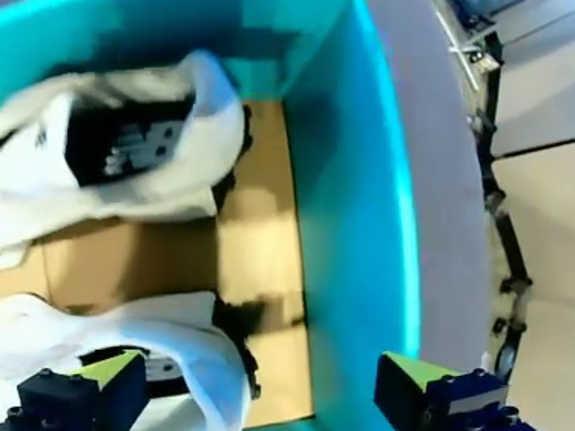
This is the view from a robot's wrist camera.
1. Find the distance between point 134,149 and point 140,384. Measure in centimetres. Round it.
~15 cm
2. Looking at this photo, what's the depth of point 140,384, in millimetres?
~91 mm
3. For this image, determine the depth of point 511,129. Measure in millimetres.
~1153 mm
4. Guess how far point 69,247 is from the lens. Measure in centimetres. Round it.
~21 cm
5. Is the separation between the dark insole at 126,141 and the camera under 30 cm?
Yes
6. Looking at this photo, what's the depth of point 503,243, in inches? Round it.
~54 in
